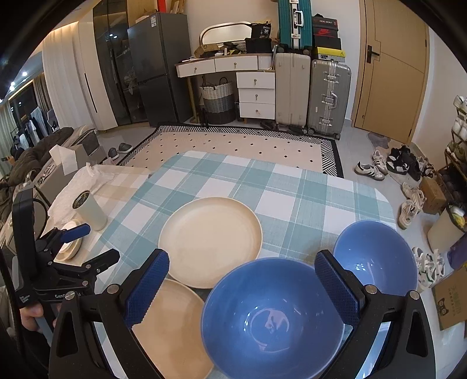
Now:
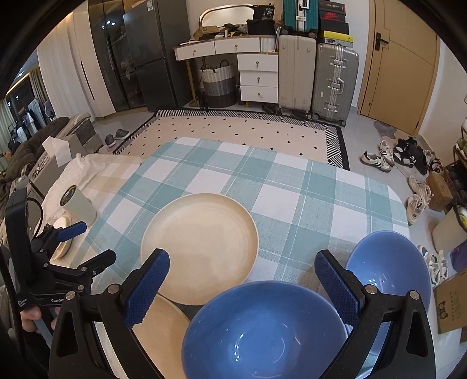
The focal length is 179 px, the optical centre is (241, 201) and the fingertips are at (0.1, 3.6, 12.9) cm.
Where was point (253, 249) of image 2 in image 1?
[257, 243]
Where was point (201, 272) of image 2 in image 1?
[212, 262]
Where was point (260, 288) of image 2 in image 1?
[263, 267]
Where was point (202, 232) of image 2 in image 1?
[213, 229]
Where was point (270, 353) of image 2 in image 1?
[277, 329]
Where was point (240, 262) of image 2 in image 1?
[246, 253]
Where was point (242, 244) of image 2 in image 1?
[248, 239]
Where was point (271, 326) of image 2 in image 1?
[276, 304]
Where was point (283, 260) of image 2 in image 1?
[283, 251]
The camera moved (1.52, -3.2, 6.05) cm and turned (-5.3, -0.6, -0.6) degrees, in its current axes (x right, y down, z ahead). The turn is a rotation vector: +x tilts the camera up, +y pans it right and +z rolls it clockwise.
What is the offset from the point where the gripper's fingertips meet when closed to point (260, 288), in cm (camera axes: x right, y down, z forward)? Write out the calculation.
In image 1: (263, 267)
Lens distortion: too large to triangulate
Estimated depth ≈ 18.2 cm
Right of the camera ≈ 2.1 cm
Down from the camera ≈ 9.8 cm
From the fingertips = (right, down, depth) - fingertips = (2.1, 9.8, 18.2) - (0.1, 3.6, 12.9) = (2.0, 6.2, 5.3) cm
If I closed now, would that point be between the fingertips? no
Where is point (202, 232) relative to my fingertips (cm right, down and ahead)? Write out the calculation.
In image 1: (213, 229)
Lens distortion: small
With the camera's turn undone = (213, 229) rotated by (5.3, 0.6, 0.6) degrees = (215, 212)
Shift in y = 212 - 232 = -20 px
Pixels from centre = 212 - 201 = 11 px
Depth = (focal length * move down - pixels from centre * move ahead) / shift = (179 * (-3.2) - 11 * 6.05) / (-20) = (-572.8 - 66.55) / (-20) = -639.35 / (-20) = 32.0 cm
Right of the camera ≈ -7.2 cm
Down from the camera ≈ 5.7 cm
From the fingertips = (right, down, depth) - fingertips = (-7.2, 5.7, 32.0) - (0.1, 3.6, 12.9) = (-7.3, 2.1, 19.1) cm
If I closed now, would that point be between the fingertips? no
